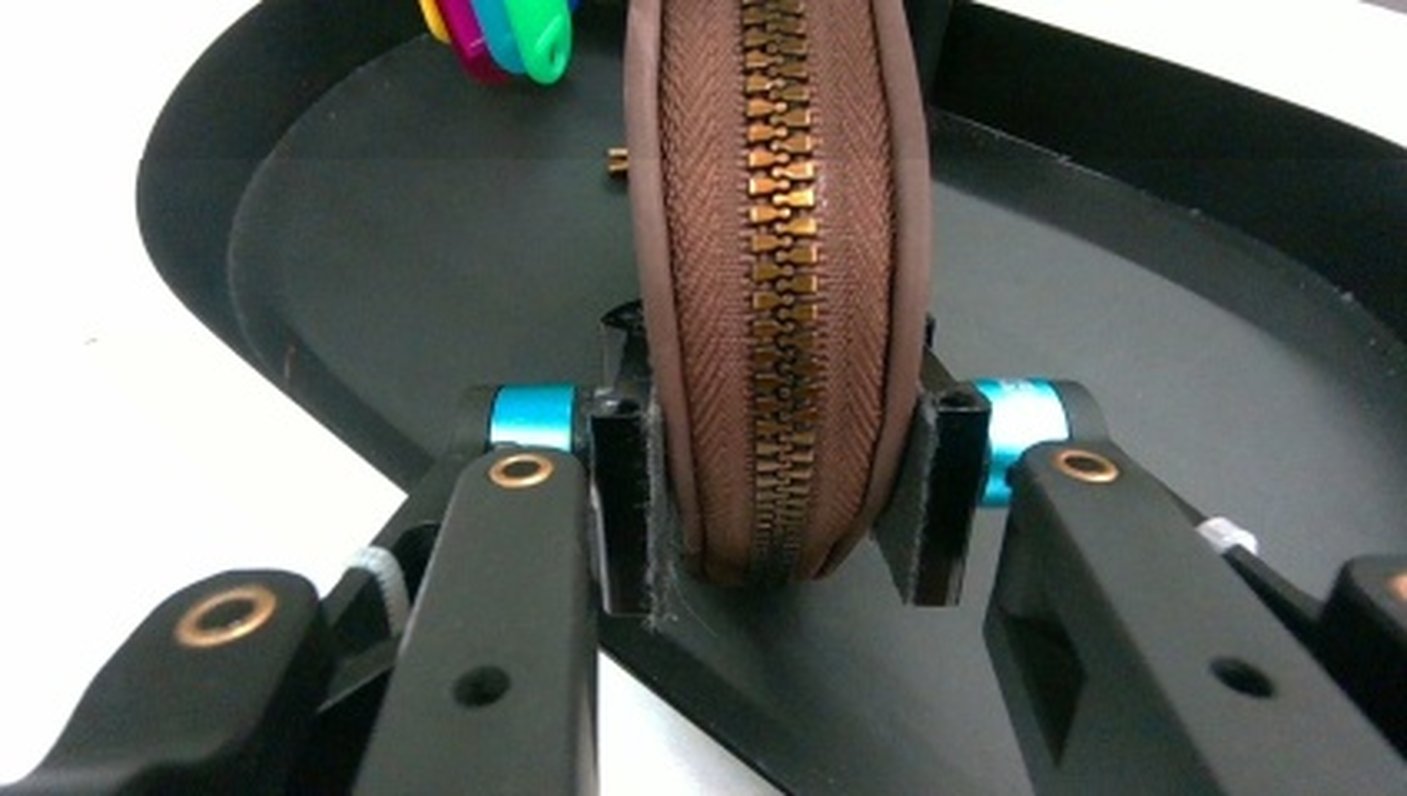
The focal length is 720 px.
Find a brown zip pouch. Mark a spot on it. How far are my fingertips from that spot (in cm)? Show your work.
Where the fingertips would meet: at (759, 439), depth ≈ 11.2 cm
Brown zip pouch: at (774, 107), depth ≈ 7.4 cm
Forward = object depth - fingertip depth = 7.4 - 11.2 = -3.8 cm
Right of the fingertips ≈ -0.1 cm
Down from the fingertips ≈ -3.6 cm
Total distance = √(forward² + right² + down²) = √((-3.8)² + (-0.1)² + (-3.6)²) = 5.2 cm
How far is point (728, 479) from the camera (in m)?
0.085
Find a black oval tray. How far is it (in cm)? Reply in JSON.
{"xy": [383, 207], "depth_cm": 18.5}
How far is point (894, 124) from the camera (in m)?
0.076
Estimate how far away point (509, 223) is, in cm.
17.8
